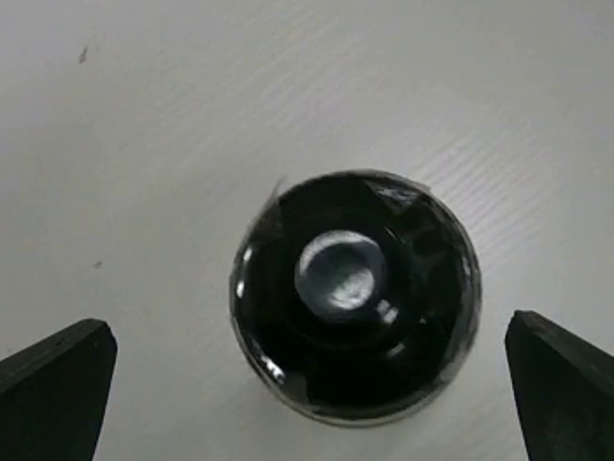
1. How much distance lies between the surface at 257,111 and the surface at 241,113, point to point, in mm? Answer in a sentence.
A string stretched from the surface at 257,111 to the surface at 241,113 would measure 6 millimeters.
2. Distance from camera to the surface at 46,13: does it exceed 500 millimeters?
no
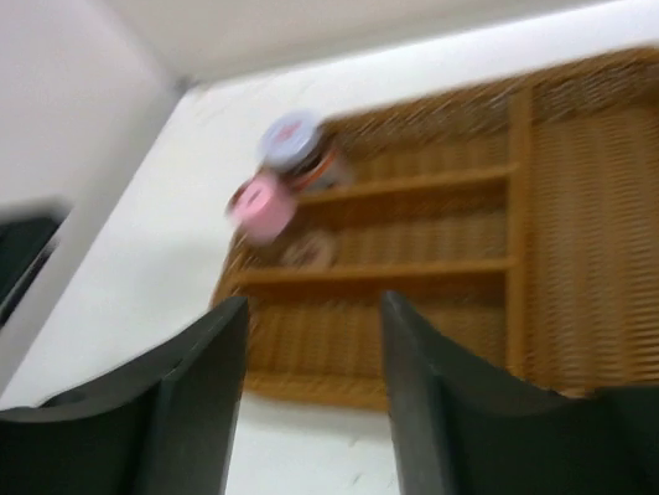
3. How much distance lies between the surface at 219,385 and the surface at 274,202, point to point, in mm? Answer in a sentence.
A string stretched from the surface at 219,385 to the surface at 274,202 would measure 310 millimeters.
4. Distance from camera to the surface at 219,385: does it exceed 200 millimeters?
no
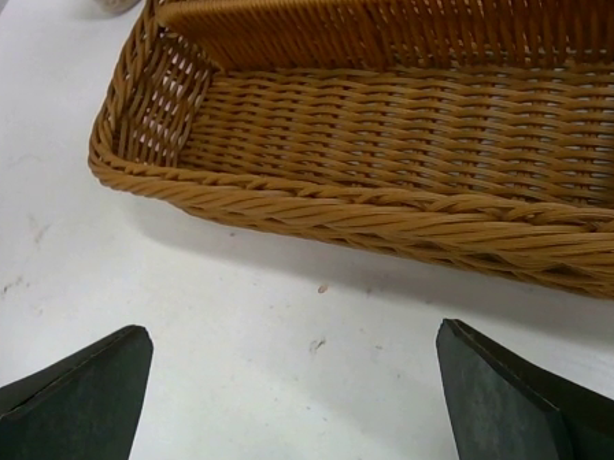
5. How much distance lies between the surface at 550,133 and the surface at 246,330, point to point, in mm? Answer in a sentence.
A string stretched from the surface at 550,133 to the surface at 246,330 would measure 168 millimeters.
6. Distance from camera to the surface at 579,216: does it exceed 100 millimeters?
yes
